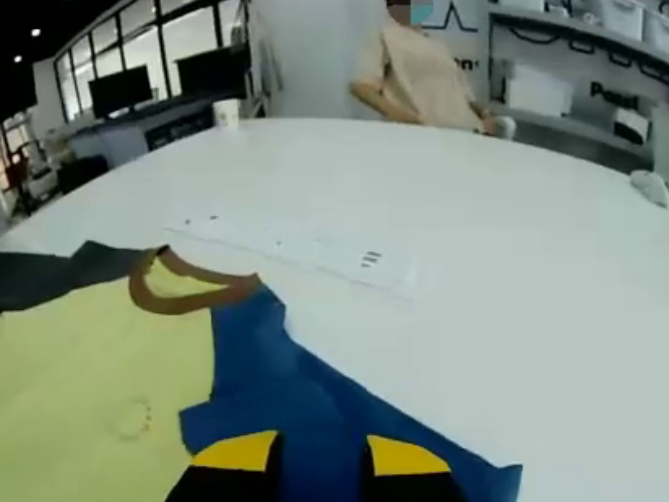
Where along the depth axis is pixel (335, 387), counting from the camera? -> 16.9cm
If you measured from the camera, how much farther would pixel (182, 340) be than pixel (332, 389)? -> 5.3cm
From pixel (254, 328), how far is pixel (353, 294)? -> 7.5cm
Tell me the distance between the camera and pixel (236, 236). -> 34.9cm
